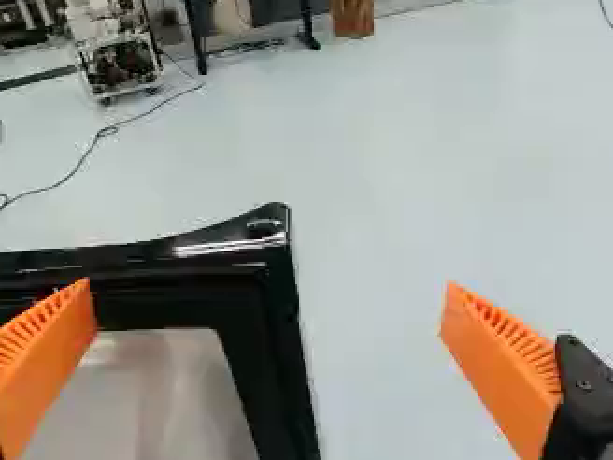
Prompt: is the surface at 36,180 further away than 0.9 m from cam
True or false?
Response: true

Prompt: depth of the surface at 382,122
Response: 2.2 m

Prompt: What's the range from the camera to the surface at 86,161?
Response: 2.2 m

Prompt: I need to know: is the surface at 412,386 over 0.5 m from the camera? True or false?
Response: true

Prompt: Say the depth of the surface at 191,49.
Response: 3.7 m

